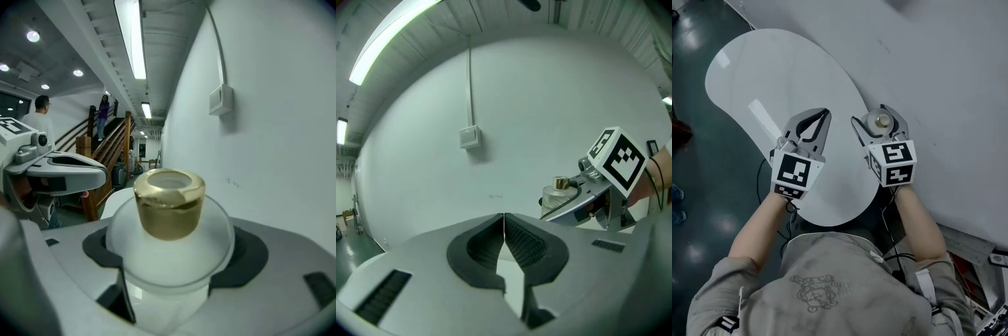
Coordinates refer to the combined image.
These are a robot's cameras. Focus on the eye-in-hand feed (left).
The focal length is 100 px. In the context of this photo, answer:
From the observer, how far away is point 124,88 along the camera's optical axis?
1875 mm

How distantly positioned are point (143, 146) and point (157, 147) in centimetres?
59.2

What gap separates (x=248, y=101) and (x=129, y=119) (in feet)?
11.14

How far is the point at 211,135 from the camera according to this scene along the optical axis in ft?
1.33

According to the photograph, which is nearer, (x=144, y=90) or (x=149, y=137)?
(x=144, y=90)

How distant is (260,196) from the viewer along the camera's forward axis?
170 millimetres

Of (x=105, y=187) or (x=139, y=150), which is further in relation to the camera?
(x=139, y=150)

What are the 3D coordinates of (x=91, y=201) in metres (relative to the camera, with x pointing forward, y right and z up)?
(1.205, -1.108, -0.491)

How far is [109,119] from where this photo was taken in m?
3.99

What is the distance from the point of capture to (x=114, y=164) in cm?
247.0

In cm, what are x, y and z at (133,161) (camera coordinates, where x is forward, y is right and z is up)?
(386.2, -137.8, 24.8)

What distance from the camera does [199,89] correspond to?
0.51 m

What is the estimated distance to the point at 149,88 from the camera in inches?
77.88

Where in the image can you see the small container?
(167, 233)

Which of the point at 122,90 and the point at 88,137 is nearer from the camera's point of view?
the point at 88,137

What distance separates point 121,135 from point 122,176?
3.686ft

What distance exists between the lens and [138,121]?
361.4cm

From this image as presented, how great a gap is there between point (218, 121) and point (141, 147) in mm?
3882
